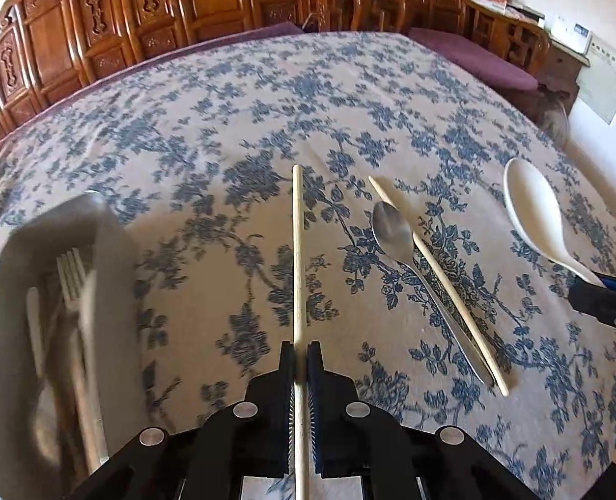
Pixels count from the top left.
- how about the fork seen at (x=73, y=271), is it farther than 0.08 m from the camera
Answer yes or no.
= yes
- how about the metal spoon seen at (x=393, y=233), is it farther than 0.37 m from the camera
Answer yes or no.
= no
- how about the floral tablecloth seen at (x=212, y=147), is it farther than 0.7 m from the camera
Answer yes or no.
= no
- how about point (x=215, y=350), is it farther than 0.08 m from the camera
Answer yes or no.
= yes
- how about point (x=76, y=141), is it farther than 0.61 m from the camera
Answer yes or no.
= no
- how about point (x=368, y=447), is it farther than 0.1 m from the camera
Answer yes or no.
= no
